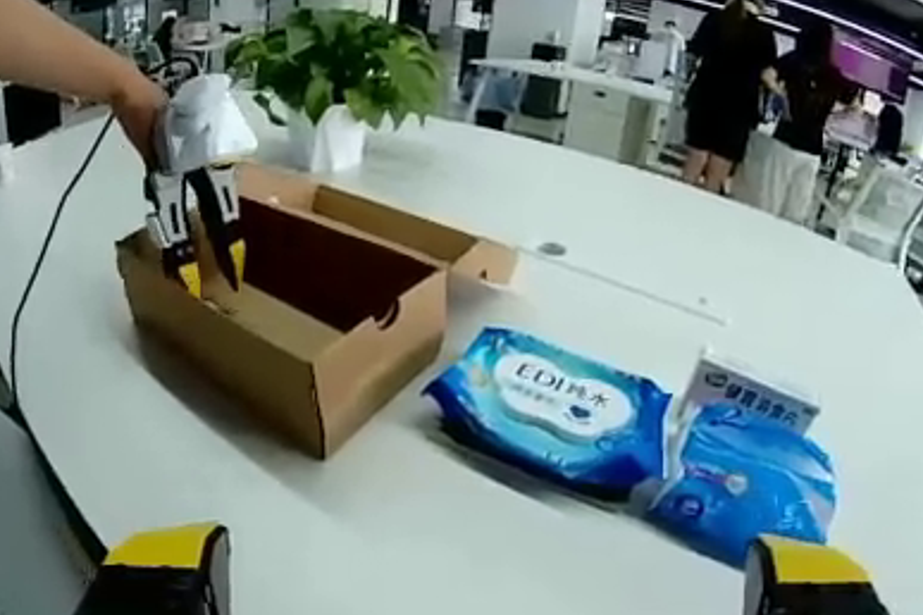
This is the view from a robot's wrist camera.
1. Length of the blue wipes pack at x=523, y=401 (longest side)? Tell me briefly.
I'd put the blue wipes pack at x=523, y=401 at 16.8 cm.
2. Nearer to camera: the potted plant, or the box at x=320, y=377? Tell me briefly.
The box.
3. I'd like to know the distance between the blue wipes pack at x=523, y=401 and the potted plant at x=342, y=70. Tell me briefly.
Around 63.6 cm, point to point.
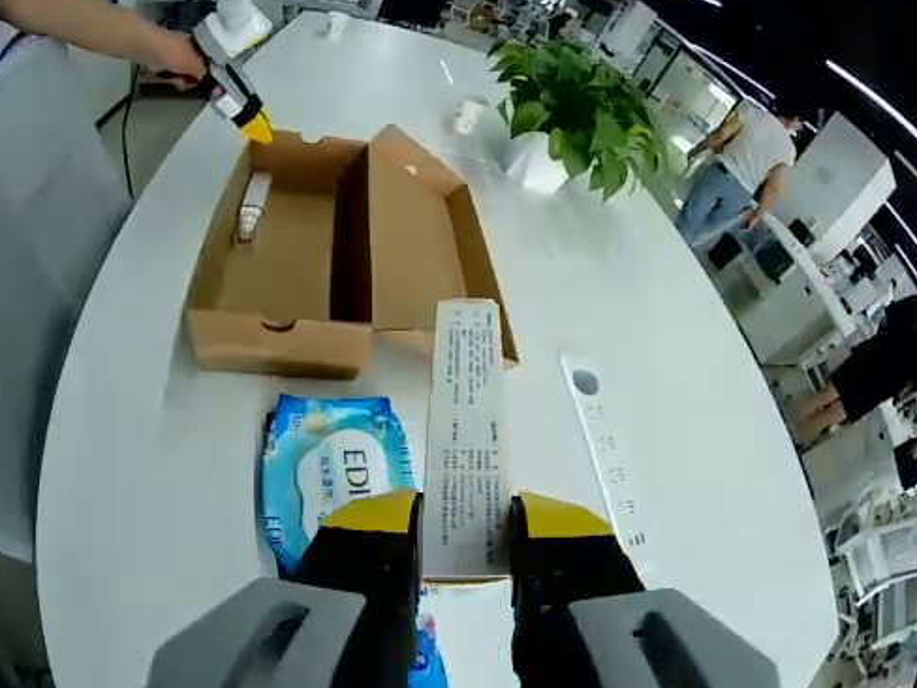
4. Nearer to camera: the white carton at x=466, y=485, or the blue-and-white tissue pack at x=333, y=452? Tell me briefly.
The white carton.
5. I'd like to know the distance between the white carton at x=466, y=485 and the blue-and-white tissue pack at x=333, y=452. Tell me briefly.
Around 20.4 cm, point to point.
